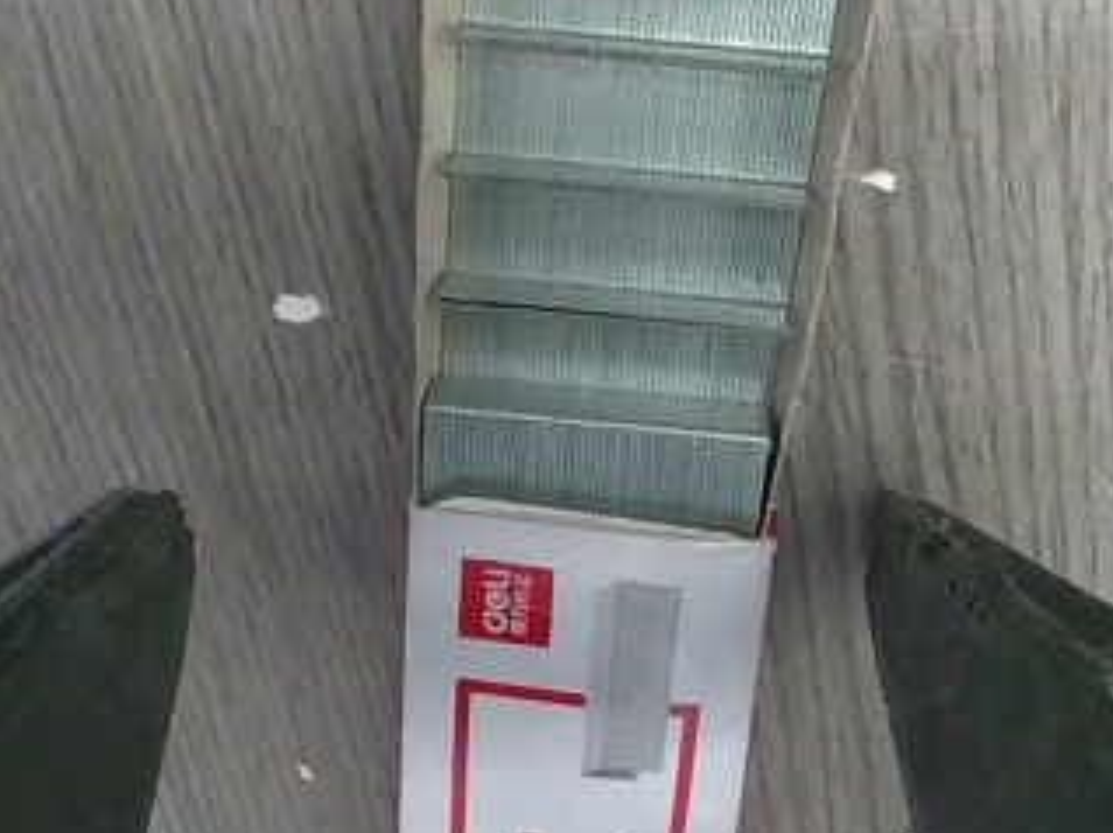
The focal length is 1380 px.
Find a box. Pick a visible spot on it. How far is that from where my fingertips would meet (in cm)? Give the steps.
Where the fingertips would meet: pixel (525, 526), depth: about 14.9 cm
Box: pixel (642, 8), depth: about 13.3 cm
Forward = object depth - fingertip depth = 13.3 - 14.9 = -1.6 cm
Right of the fingertips: about 1.2 cm
Down from the fingertips: about -5.2 cm
Distance = sqrt(forward^2 + right^2 + down^2) = sqrt((-1.6)^2 + 1.2^2 + (-5.2)^2) = 5.6 cm
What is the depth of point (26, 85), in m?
0.140
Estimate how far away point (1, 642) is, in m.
0.101
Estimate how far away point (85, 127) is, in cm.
14.2
